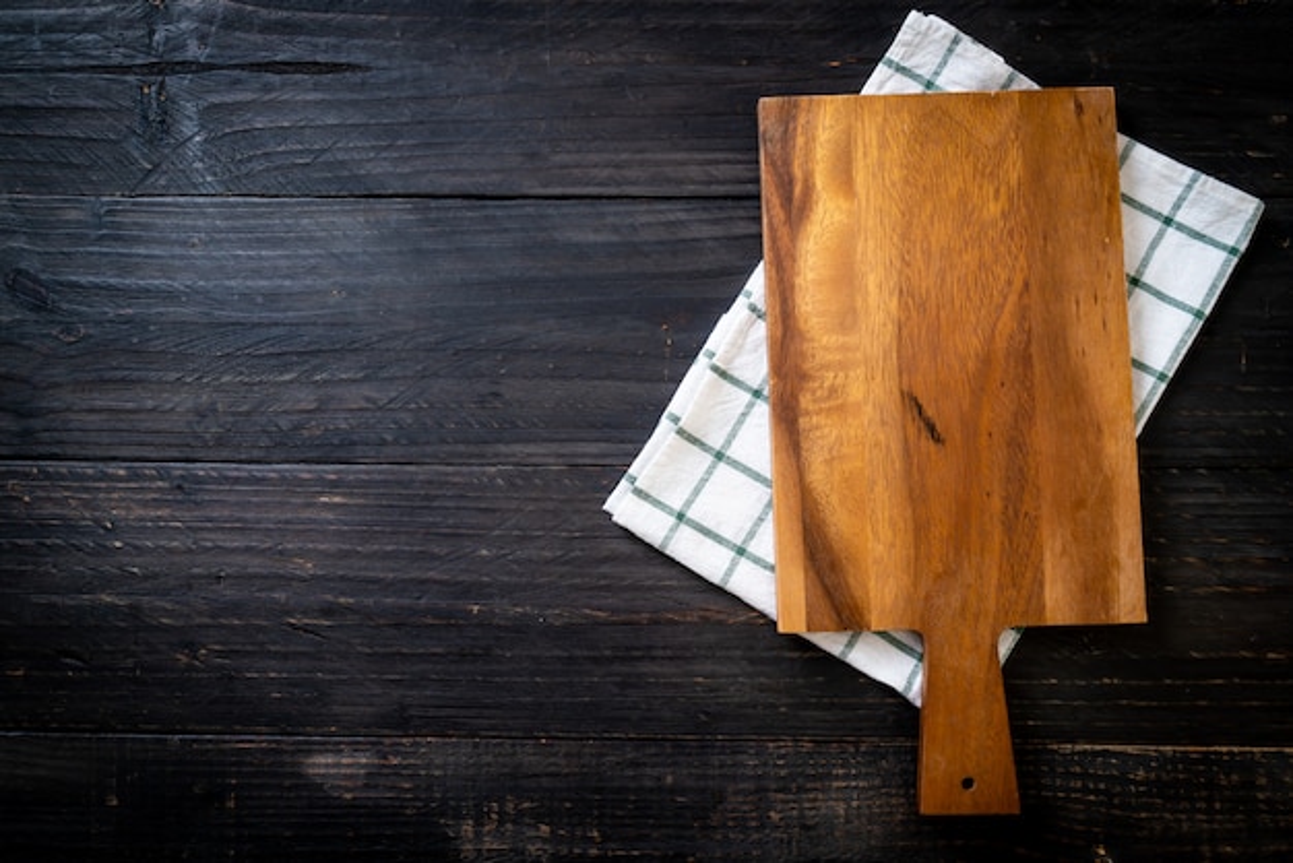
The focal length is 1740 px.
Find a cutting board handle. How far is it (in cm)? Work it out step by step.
Location: (965, 727)
Opposite edges: (961, 630), (969, 814)
Size in pixels = sqrt((969 - 961)^2 + (814 - 630)^2) = 184 px
True size ≈ 10.1 cm
Depth = focal length * true size / size in pixels = 1740 * 10.1 / 184 = 95.5 cm
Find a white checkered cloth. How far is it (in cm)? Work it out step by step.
Location: (730, 372)
Opposite edges: (655, 546), (1188, 168)
Size in pixels = sqrt((1188 - 655)^2 + (546 - 168)^2) = 653 px
True size ≈ 37.2 cm
Depth = focal length * true size / size in pixels = 1740 * 37.2 / 653 = 99.1 cm
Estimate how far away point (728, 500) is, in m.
0.989
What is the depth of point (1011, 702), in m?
0.986
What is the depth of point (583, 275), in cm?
100.2
